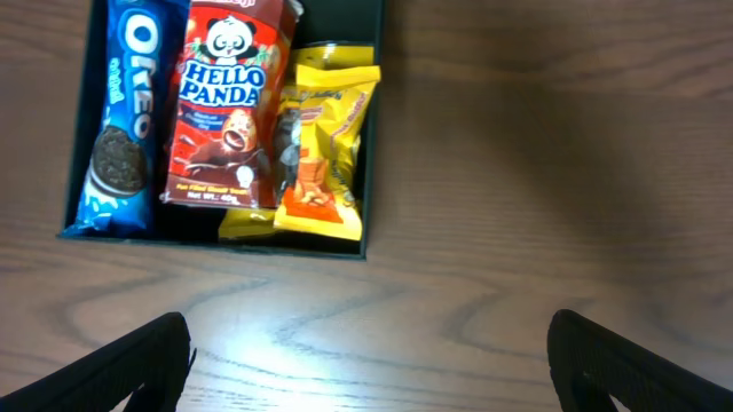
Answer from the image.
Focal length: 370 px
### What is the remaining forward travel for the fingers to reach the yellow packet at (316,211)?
14.3 cm.

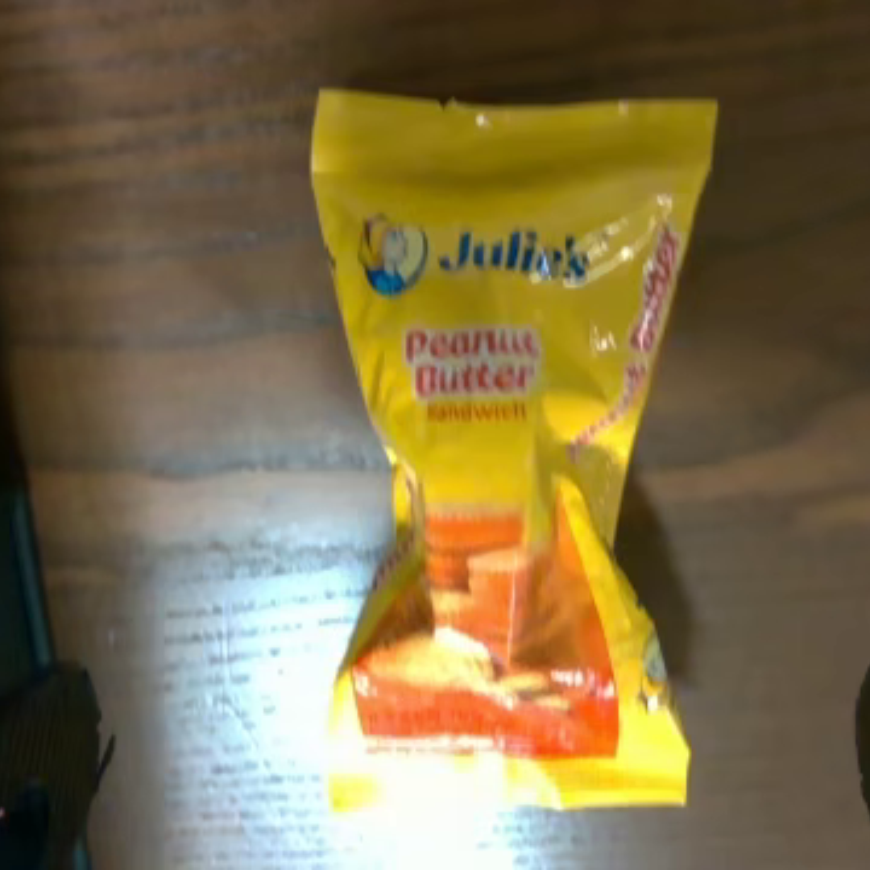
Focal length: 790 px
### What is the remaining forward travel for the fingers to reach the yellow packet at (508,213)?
5.1 cm.

